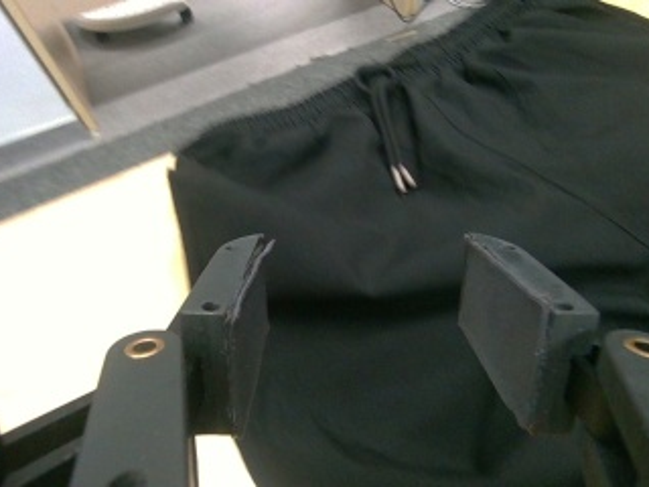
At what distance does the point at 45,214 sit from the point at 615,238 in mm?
382

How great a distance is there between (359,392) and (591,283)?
0.451ft

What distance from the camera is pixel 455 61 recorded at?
0.361 metres

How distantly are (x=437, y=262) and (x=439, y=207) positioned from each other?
0.054 m

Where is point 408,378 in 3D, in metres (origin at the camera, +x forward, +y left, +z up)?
(0.225, -0.043, -0.069)

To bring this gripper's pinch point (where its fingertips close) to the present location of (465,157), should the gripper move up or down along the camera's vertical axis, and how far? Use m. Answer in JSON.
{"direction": "up", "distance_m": 0.066}

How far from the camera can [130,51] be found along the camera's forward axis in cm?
162.3

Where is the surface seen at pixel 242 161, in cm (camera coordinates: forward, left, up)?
(31.1, 5.8, 5.8)

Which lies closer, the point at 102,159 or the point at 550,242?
the point at 550,242

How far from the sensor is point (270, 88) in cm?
140.4

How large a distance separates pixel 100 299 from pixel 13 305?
0.060 m

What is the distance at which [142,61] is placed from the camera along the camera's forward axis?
1.573m

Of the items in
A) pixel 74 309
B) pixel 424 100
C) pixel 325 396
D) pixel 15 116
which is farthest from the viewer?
pixel 15 116

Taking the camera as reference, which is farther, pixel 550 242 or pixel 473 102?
pixel 473 102

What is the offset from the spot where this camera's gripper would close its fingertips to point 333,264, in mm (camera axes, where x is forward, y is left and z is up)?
(131, 3, -4)

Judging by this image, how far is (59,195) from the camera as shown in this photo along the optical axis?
1.217 m

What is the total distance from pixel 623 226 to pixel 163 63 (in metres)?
1.628

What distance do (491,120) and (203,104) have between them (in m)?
1.237

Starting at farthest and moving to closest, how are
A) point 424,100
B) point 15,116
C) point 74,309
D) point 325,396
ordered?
point 15,116 → point 424,100 → point 74,309 → point 325,396

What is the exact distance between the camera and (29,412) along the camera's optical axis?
23.7 centimetres

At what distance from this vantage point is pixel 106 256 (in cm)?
29.7

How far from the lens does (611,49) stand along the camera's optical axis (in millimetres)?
344

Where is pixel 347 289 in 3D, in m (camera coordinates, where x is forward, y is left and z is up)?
(0.236, -0.012, -0.024)

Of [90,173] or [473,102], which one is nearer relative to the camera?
[473,102]

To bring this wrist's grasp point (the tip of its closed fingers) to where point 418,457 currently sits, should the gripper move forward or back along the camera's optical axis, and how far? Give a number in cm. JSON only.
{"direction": "forward", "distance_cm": 9.3}

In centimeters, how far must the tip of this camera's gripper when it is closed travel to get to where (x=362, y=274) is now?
12.7

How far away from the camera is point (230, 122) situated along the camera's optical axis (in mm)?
333
